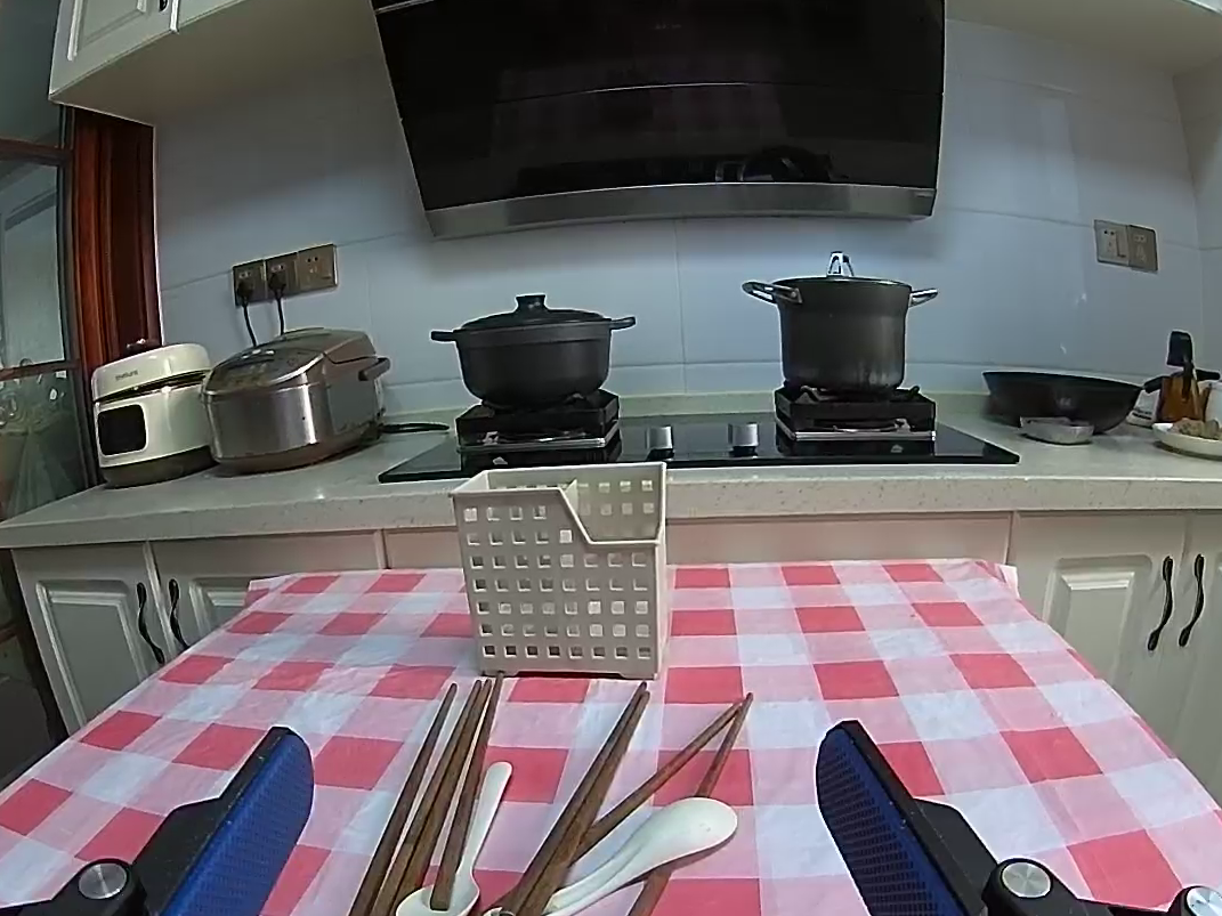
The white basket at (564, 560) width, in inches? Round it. approx. 6 inches
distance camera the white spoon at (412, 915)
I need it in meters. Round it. approx. 0.29 meters
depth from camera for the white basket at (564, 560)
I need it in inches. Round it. approx. 20 inches
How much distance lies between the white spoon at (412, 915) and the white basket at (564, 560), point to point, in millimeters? approx. 274 millimeters
